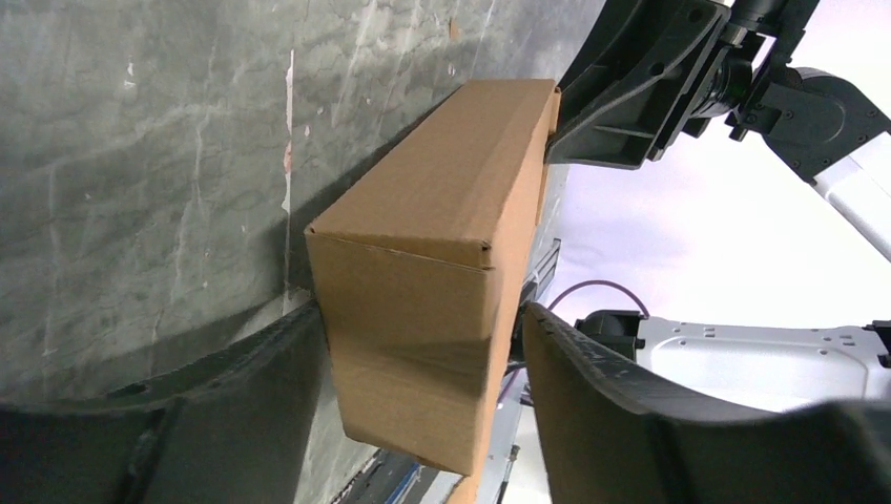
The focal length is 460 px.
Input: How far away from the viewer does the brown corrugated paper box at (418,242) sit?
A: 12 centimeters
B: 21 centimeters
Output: A
